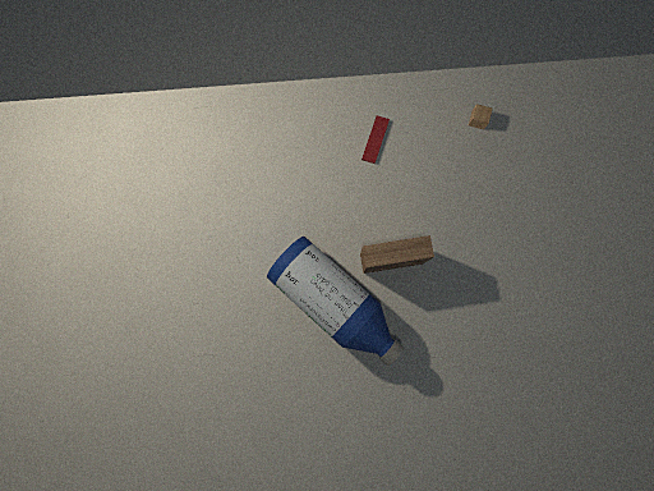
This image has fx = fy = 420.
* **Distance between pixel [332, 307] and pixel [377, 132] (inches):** 10.0 inches
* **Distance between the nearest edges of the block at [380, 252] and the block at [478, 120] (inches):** 7.1 inches
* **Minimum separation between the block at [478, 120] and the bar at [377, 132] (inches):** 4.3 inches
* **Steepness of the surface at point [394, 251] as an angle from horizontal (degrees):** 0 degrees
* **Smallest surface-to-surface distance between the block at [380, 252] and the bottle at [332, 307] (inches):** 0.7 inches
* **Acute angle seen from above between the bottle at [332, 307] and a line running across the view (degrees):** 42 degrees
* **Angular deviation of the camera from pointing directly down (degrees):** 10 degrees
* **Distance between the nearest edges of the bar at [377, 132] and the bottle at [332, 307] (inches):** 5.4 inches
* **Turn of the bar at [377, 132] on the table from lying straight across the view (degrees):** 71 degrees
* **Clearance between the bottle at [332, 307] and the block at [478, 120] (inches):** 10.5 inches
